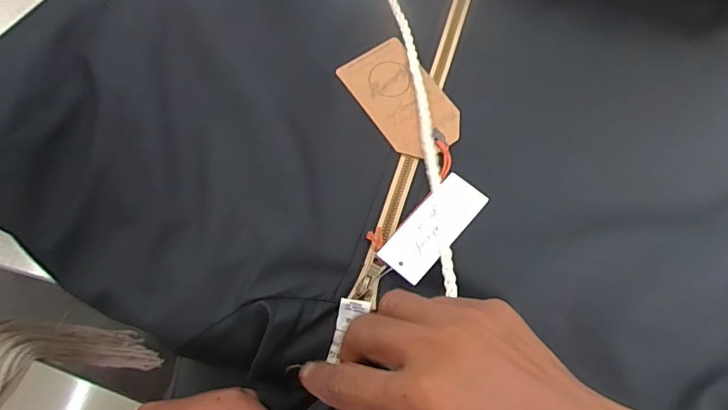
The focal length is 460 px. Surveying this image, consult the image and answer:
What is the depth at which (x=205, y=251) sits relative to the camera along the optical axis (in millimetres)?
306

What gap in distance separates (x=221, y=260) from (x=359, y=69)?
0.582 feet

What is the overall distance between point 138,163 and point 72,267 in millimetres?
82

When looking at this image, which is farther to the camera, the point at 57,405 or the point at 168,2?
the point at 57,405

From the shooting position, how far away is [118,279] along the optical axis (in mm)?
303

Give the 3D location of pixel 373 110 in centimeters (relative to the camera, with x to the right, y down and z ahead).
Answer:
(0.7, -7.2, 35.0)

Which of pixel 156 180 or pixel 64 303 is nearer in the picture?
pixel 156 180

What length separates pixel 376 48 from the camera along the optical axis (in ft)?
1.20

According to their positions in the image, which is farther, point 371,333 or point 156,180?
point 156,180

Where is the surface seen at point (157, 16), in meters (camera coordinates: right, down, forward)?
(-0.147, -0.134, 0.329)

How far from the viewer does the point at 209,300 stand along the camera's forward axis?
0.30 meters

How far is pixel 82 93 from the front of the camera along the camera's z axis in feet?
1.00

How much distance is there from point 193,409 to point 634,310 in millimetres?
269

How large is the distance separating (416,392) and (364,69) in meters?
0.25

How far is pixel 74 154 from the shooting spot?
0.30 m

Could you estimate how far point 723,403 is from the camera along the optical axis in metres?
0.26

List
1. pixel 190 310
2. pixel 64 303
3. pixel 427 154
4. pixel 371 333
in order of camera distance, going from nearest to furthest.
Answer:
1. pixel 371 333
2. pixel 190 310
3. pixel 427 154
4. pixel 64 303

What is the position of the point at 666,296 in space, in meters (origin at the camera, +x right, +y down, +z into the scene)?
(0.191, 0.058, 0.292)

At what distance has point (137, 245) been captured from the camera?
0.31m

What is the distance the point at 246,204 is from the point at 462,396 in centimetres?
19.0

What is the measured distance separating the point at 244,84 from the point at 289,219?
110 mm

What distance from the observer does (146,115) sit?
31.6cm

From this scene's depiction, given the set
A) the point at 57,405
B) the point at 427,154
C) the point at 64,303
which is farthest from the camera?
the point at 64,303
